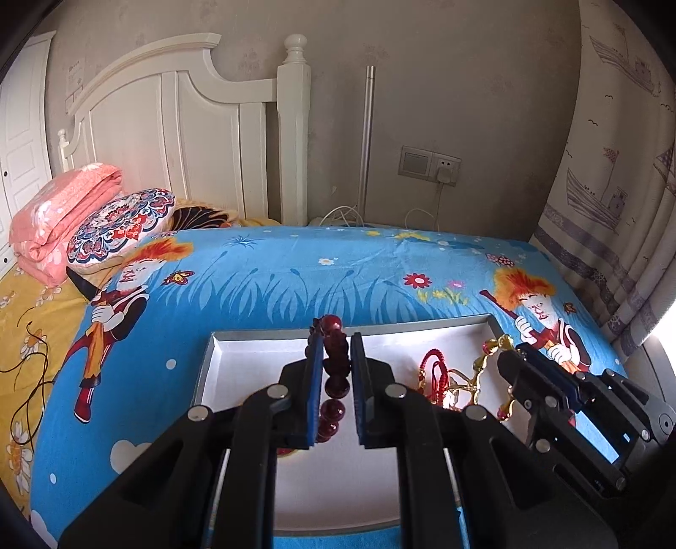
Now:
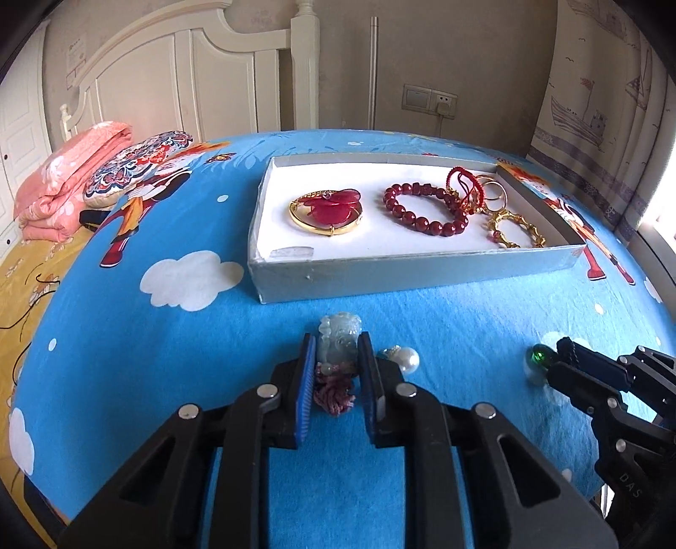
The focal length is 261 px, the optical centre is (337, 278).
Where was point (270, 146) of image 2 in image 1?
[231, 263]
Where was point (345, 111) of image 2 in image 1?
[336, 176]
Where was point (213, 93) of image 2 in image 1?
[198, 147]
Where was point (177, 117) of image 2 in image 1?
[164, 167]
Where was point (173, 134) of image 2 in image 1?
[153, 196]
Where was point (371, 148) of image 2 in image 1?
[344, 271]
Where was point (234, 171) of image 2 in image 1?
[187, 312]
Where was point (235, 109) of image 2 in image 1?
[220, 167]
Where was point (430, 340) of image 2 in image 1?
out of view
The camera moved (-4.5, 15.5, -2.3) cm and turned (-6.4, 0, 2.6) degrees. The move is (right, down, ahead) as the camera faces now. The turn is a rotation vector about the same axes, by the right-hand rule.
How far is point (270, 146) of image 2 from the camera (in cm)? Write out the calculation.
In image 1: (231, 263)
Lens distortion: too large to triangulate
Estimated depth ≈ 36.1 cm
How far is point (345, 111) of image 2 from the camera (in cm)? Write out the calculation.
In image 1: (336, 176)
Lens distortion: too large to triangulate
Estimated depth ≈ 71.1 cm
